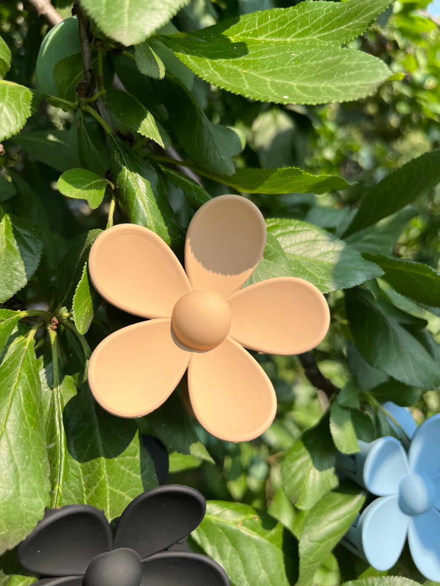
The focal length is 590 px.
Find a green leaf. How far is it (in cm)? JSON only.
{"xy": [59, 450], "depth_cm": 18.0}
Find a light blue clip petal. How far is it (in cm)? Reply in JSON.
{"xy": [379, 533], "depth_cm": 23.5}
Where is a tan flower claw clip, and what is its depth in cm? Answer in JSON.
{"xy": [199, 320], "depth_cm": 16.9}
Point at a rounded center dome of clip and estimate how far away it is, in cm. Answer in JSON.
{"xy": [201, 319], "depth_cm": 16.9}
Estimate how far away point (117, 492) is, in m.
0.18
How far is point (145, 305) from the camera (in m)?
0.17
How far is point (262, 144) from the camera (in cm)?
28.8
